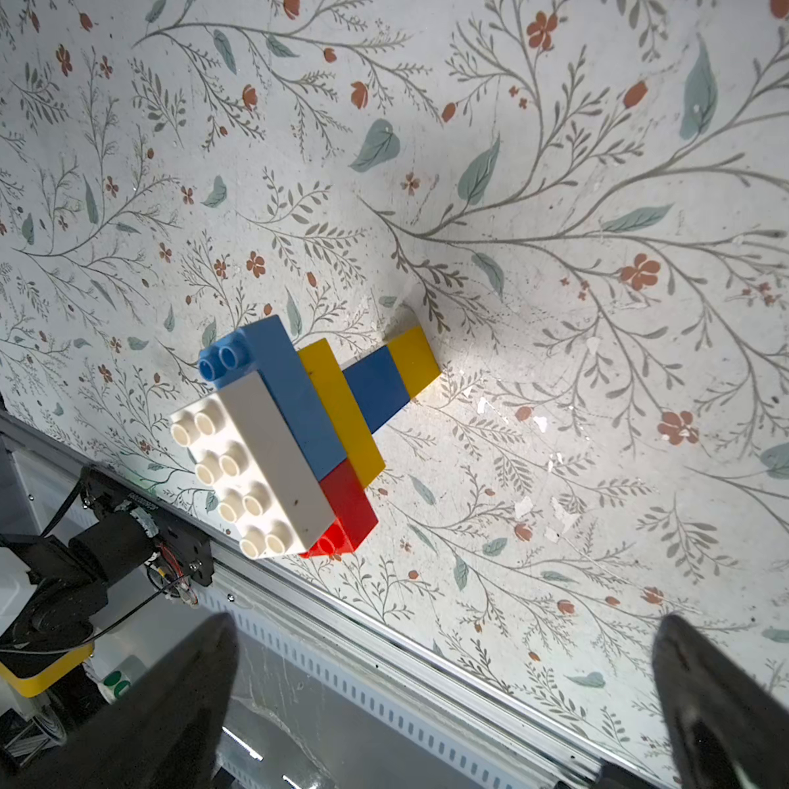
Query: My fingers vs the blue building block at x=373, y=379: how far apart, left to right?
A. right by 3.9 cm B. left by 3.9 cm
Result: B. left by 3.9 cm
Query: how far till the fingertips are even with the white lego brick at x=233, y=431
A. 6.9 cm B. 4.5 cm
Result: A. 6.9 cm
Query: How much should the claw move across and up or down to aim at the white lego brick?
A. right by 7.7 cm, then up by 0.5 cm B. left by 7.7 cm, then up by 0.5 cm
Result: B. left by 7.7 cm, then up by 0.5 cm
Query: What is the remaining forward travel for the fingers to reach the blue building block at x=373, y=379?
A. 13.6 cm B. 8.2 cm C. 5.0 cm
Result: A. 13.6 cm
